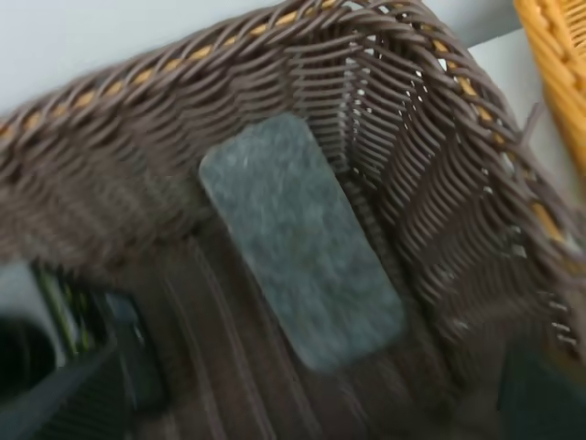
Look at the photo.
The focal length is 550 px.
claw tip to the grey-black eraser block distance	14.9 cm.
